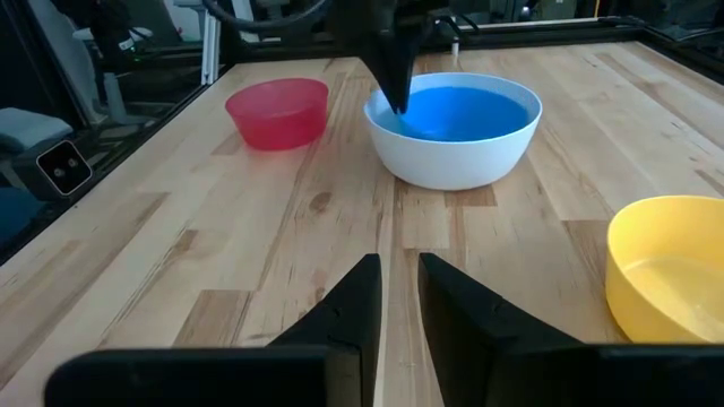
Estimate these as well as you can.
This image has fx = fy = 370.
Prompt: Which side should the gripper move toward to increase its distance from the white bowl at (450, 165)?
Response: left

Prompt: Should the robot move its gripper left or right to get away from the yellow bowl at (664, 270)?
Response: left

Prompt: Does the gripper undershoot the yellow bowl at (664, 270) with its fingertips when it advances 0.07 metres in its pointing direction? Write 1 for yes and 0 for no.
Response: 1

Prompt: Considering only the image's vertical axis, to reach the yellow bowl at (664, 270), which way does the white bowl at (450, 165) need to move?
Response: down

